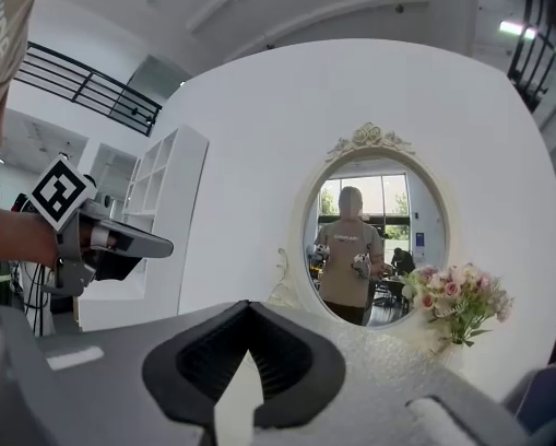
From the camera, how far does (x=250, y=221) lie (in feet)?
2.36

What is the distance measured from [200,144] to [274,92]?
0.60 meters

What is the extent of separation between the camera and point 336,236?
1.786ft

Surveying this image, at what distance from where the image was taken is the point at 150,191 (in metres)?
0.92

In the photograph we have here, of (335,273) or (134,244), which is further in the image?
(335,273)

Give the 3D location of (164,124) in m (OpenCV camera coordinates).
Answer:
(-1.593, -1.463, 1.831)

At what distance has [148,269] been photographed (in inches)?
28.43

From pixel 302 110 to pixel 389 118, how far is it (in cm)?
37.8

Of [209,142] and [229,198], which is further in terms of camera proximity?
[209,142]

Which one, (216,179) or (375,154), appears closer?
(375,154)

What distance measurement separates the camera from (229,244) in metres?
0.76

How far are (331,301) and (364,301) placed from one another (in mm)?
101

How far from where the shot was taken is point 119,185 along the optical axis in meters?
2.92

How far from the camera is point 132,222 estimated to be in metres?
1.08

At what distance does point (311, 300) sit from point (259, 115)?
94.1 centimetres

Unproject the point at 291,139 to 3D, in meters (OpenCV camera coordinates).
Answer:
(0.066, -0.369, 0.695)

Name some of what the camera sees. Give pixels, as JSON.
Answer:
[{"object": "mirror", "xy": [368, 237]}]

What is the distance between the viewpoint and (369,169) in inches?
21.05
